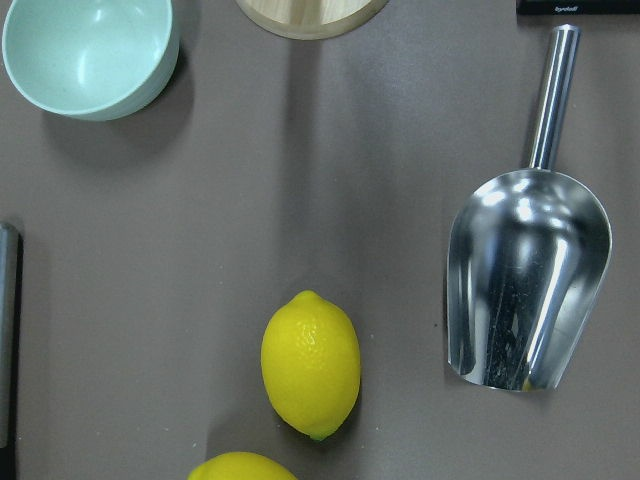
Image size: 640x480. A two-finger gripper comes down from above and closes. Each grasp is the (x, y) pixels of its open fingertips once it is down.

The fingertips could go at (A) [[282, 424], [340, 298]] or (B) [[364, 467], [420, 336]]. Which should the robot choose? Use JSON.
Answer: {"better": "A", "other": "misses"}

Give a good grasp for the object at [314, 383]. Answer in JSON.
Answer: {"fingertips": [[250, 364], [375, 364]]}

